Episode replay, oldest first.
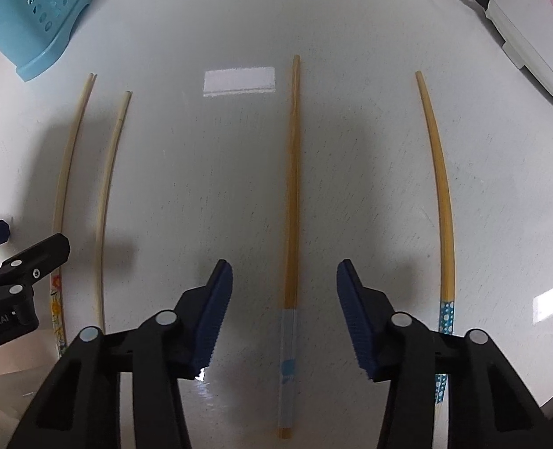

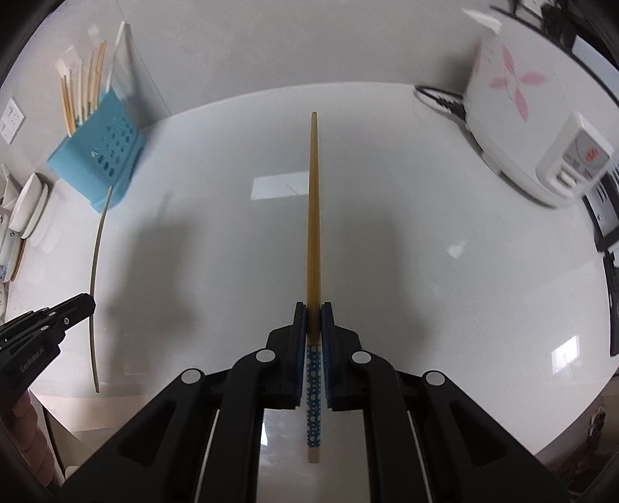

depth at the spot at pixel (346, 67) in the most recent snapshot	28.5 centimetres.
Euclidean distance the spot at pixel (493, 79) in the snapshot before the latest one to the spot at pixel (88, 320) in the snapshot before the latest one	37.8 centimetres.
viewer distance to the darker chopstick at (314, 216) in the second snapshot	13.9 centimetres.
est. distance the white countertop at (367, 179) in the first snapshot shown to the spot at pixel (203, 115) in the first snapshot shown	10.9 centimetres.
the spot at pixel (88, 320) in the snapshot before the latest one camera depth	13.4 centimetres.
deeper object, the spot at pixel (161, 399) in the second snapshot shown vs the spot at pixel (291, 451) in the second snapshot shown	The spot at pixel (291, 451) in the second snapshot shown.
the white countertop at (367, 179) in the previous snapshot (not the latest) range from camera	14.8 centimetres.
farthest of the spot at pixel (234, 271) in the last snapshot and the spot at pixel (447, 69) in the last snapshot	The spot at pixel (447, 69) in the last snapshot.
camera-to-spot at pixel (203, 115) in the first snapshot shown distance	15.7 centimetres.
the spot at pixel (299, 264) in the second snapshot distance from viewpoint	20.0 centimetres.
